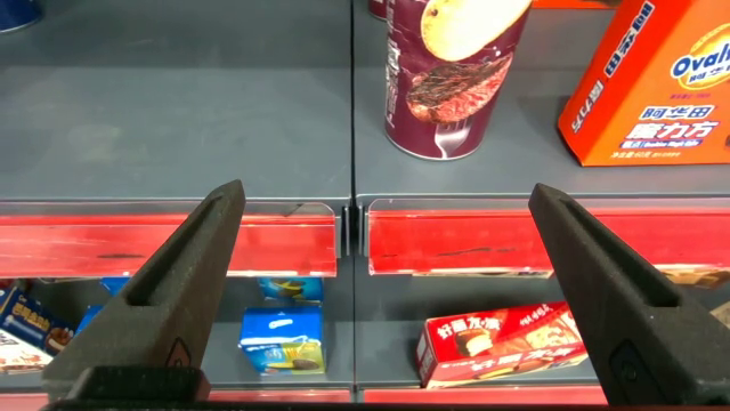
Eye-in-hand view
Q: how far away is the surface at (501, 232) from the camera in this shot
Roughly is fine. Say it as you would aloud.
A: twenty-one centimetres
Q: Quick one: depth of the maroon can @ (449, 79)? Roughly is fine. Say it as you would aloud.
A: nineteen centimetres
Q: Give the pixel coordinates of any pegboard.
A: not in the image
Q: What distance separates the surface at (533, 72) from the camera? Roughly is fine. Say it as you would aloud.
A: twenty-nine centimetres
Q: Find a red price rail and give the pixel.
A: (114, 241)
